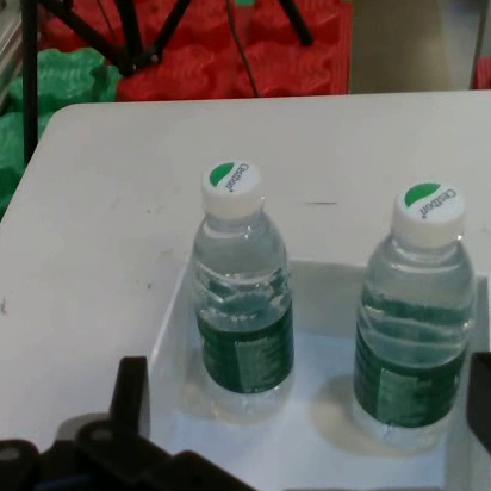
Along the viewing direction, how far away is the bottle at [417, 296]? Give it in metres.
0.368 m

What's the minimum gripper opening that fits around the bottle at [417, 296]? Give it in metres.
0.059 m

